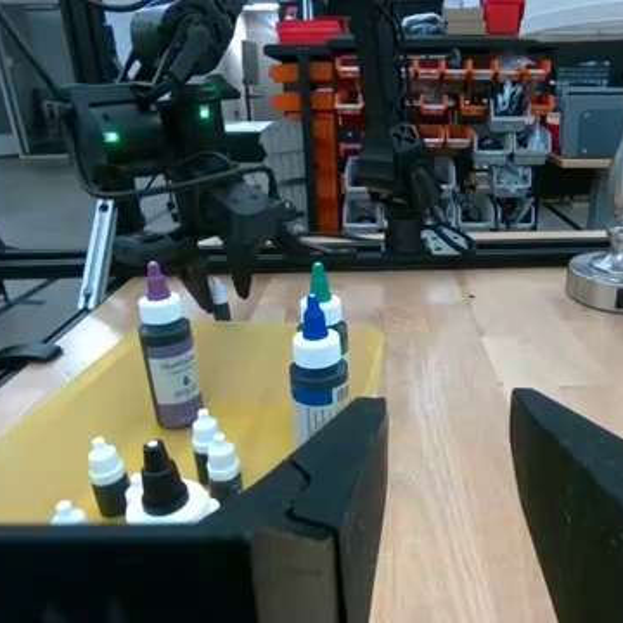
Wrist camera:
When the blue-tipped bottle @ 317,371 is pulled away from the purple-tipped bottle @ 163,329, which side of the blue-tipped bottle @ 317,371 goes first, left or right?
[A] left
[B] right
[B]
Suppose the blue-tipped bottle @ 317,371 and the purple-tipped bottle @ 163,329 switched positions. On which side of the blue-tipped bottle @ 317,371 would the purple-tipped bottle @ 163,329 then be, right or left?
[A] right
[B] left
[A]
